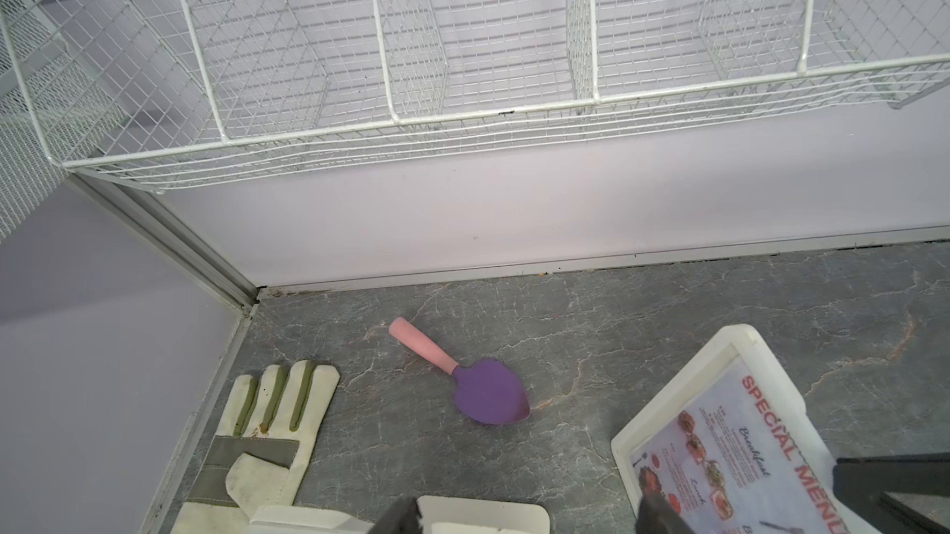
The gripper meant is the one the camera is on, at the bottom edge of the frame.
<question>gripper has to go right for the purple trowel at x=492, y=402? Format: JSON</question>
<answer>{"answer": false}</answer>
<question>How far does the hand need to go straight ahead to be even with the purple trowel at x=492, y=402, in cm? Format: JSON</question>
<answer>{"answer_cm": 28.0}</answer>
